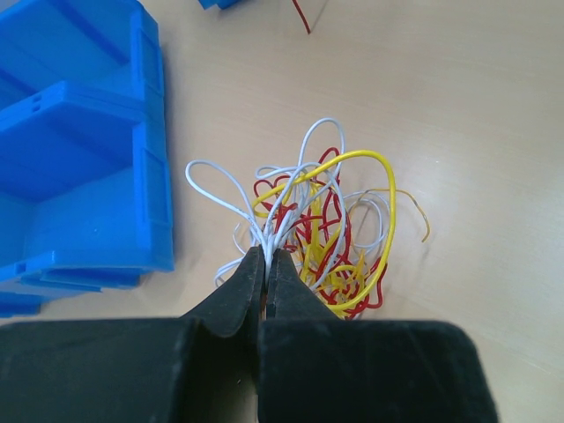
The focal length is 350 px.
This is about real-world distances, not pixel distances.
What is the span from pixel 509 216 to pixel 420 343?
263 mm

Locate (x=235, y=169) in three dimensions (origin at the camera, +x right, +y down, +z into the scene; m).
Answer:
(-0.048, -0.046, 0.340)

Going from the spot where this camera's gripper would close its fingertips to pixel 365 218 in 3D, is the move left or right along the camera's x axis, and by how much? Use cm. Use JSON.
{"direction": "right", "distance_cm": 7.2}

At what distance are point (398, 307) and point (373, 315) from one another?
20 millimetres

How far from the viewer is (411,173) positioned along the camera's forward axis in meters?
0.281

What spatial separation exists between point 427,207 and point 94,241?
33.8cm

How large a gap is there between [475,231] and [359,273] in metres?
0.090

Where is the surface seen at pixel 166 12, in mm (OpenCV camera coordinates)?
(-155, -267, 447)

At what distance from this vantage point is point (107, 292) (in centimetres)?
35.3

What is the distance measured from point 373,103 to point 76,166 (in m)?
0.313

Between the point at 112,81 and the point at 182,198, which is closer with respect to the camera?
the point at 182,198

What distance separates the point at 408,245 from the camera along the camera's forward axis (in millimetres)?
266

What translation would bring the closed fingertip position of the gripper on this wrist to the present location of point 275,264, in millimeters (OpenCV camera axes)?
(3, 1, -29)

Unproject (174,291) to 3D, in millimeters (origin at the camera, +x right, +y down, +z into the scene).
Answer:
(-105, 71, 326)

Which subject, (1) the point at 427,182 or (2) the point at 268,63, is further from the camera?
(2) the point at 268,63

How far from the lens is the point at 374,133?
30.1 centimetres

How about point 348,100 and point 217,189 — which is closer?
point 348,100

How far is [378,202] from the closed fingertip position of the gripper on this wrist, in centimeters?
16.0

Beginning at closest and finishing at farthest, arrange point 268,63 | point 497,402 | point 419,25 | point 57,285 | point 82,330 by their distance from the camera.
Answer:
1. point 82,330
2. point 497,402
3. point 57,285
4. point 419,25
5. point 268,63

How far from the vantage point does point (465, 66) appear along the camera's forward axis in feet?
0.949

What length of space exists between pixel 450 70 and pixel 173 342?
0.331m

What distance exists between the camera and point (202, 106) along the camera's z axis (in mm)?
379

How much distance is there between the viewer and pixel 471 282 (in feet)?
0.802

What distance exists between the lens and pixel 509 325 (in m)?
0.230

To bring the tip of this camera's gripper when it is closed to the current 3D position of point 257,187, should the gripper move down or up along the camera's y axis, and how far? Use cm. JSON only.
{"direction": "up", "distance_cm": 4.4}

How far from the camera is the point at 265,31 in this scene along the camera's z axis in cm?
37.7

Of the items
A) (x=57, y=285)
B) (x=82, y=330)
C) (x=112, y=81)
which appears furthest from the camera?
(x=112, y=81)
